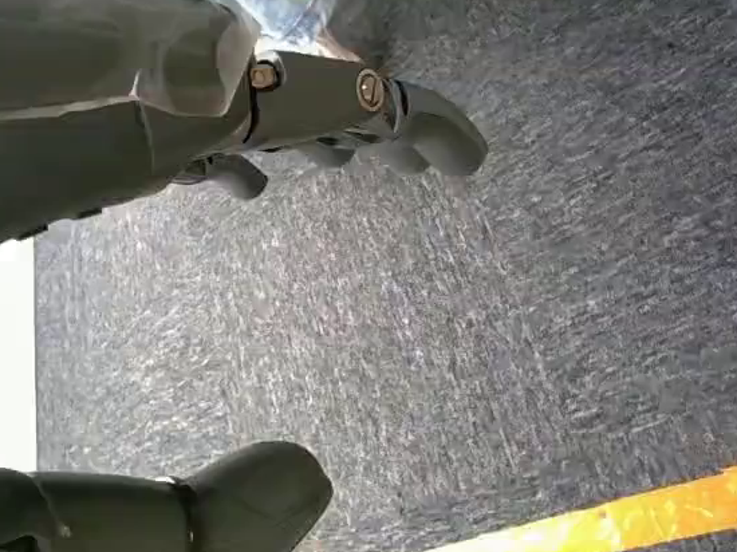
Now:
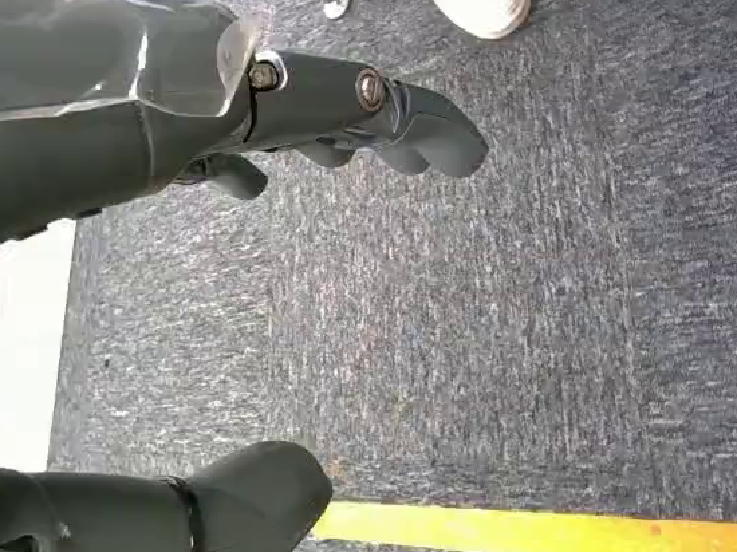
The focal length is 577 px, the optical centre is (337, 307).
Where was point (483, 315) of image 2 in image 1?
[411, 362]
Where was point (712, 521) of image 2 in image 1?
[645, 492]
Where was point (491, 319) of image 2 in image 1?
[418, 364]
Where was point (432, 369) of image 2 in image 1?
[380, 423]
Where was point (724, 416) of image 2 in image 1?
[627, 394]
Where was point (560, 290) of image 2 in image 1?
[469, 323]
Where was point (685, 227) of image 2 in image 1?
[552, 243]
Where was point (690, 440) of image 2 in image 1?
[607, 423]
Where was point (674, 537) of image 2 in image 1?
[620, 517]
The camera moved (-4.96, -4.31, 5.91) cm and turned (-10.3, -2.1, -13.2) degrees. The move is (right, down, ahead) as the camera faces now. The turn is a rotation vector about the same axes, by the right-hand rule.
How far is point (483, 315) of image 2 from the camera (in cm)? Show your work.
Same point in image 1: (411, 362)
Lens distortion: small
Corrected for the turn = (411, 362) rotated by (10.3, 2.1, 13.2) degrees = (430, 277)
Parallax in x = 430 - 483 = -53 px
Pixels from centre = 430 - 337 = 93 px
Depth = (focal length × move right - pixels from centre × move ahead) / parallax = (577 × (-4.96) - 93 × 5.91) / (-53) = (-2861.92 - 549.63) / (-53) = -3411.55 / (-53) = 64.4 cm
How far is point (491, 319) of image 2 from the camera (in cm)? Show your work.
Same point in image 1: (418, 364)
Lens distortion: small
Corrected for the turn = (418, 364) rotated by (10.3, 2.1, 13.2) degrees = (436, 280)
Parallax in x = 436 - 491 = -55 px
Pixels from centre = 436 - 337 = 99 px
Depth = (focal length × move right - pixels from centre × move ahead) / parallax = (577 × (-4.96) - 99 × 5.91) / (-55) = (-2861.92 - 585.09) / (-55) = -3447.01 / (-55) = 62.7 cm
